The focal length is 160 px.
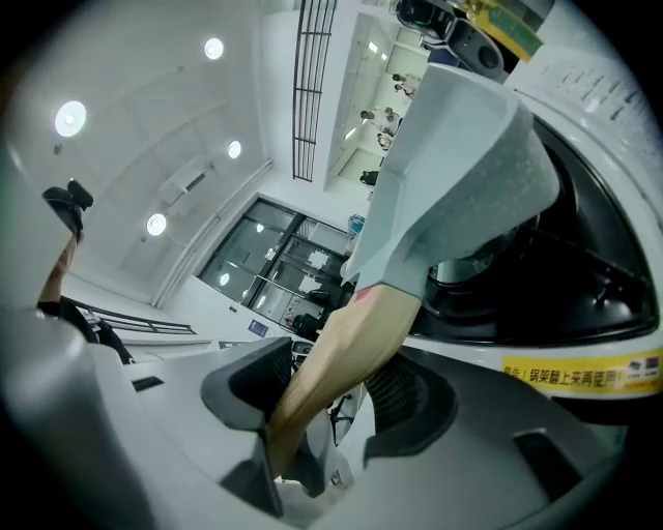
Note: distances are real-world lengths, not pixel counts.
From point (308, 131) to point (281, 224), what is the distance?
3.133 meters

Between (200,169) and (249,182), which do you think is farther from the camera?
(249,182)

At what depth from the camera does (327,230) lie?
535.3cm

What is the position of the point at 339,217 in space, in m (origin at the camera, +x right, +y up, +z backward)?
(0.350, 1.503, -5.232)

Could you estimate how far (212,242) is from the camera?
14.163 ft

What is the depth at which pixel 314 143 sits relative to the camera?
420.6 centimetres

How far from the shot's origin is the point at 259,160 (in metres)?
5.235

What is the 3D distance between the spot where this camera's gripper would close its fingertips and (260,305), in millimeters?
4624

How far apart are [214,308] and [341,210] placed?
5016 millimetres

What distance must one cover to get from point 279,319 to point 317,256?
2204mm

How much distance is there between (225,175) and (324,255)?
4.436 m

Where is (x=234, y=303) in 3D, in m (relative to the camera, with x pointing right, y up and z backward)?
(-2.534, -1.133, -3.764)

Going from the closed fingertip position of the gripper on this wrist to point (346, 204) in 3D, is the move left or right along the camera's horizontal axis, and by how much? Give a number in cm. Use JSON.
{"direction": "right", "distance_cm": 64.6}

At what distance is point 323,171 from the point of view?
194.75 inches

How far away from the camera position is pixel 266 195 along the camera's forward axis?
524.7cm

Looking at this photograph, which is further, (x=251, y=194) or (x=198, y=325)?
(x=251, y=194)

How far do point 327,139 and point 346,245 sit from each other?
3381 mm

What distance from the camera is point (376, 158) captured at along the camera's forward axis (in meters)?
7.065

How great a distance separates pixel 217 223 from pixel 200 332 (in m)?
3.431

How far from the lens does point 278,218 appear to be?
5.344 m

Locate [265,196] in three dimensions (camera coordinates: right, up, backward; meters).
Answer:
(-2.332, 2.423, -5.299)

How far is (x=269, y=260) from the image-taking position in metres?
4.638

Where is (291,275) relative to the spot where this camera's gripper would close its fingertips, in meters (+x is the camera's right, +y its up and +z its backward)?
(-1.109, -0.369, -4.476)

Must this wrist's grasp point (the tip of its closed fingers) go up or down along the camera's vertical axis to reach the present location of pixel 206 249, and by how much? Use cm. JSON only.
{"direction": "up", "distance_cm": 42.3}

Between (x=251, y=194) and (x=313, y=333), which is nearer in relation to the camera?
(x=313, y=333)
